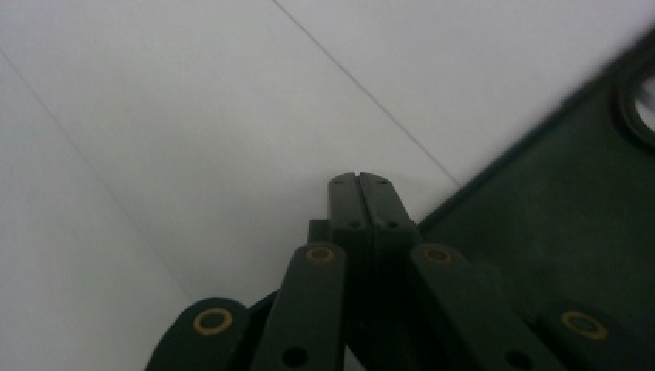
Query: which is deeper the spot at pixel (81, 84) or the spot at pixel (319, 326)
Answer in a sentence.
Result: Ranking the spot at pixel (81, 84) and the spot at pixel (319, 326) by depth, the farther comes out as the spot at pixel (81, 84).
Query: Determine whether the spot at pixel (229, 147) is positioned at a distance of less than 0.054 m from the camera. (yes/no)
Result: no
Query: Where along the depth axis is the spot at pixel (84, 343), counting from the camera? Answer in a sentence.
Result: The camera is separated from the spot at pixel (84, 343) by 0.118 m.
